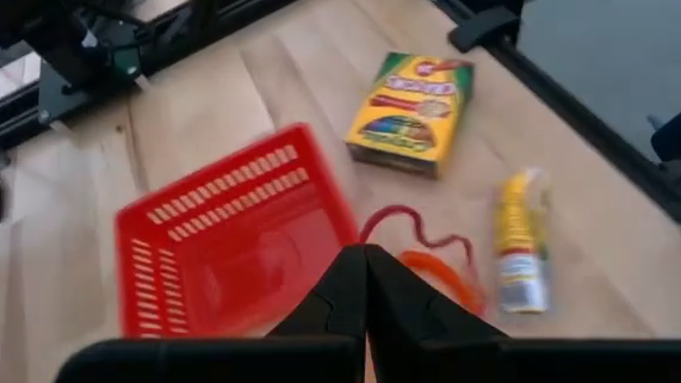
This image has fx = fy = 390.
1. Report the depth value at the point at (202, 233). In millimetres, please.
Around 305 mm.
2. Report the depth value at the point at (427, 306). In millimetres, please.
Around 70 mm.
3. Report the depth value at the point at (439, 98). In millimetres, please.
Around 293 mm.
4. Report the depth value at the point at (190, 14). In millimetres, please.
Around 414 mm.
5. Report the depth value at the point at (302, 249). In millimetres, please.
Around 283 mm.
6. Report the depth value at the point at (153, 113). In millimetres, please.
Around 403 mm.
